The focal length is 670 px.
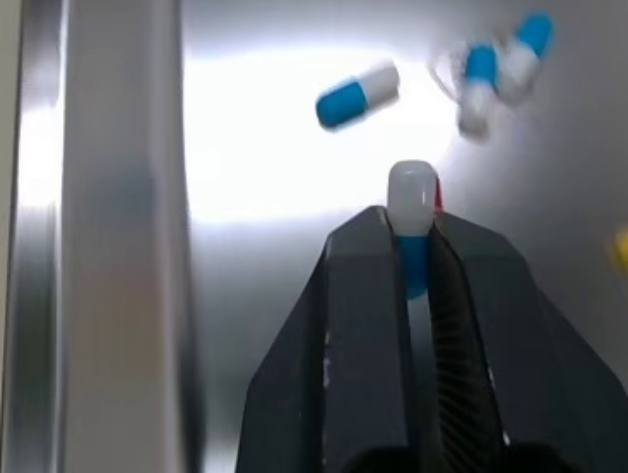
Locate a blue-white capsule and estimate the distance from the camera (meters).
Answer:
[411,184], 0.109 meters

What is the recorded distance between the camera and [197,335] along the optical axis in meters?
0.142

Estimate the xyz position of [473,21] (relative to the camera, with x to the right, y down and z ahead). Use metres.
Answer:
(0.039, -0.053, 0.159)

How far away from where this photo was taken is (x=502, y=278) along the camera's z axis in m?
0.076

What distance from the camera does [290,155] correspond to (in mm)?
153

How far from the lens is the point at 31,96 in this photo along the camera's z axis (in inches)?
6.39

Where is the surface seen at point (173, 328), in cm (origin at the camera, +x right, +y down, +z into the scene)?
(-2.8, 1.8, 13.9)

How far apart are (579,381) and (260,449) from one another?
32 mm

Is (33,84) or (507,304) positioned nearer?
(507,304)

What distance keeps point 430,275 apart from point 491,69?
73 millimetres

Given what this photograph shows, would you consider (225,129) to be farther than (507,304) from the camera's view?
Yes

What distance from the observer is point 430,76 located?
156 millimetres

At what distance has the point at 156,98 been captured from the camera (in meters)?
0.152

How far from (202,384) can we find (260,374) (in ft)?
0.243

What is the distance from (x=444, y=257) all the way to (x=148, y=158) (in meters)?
0.083

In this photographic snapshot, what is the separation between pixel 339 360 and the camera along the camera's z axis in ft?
0.218

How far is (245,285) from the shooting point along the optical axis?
14.6 cm
